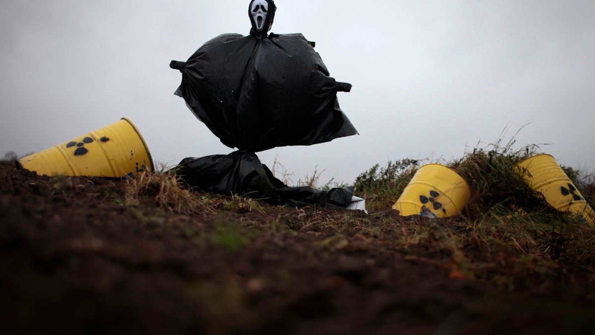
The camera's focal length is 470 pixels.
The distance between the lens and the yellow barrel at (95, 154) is 298 centimetres.
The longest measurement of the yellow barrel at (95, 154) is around 81 centimetres.
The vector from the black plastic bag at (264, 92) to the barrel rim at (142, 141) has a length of 86 centimetres.
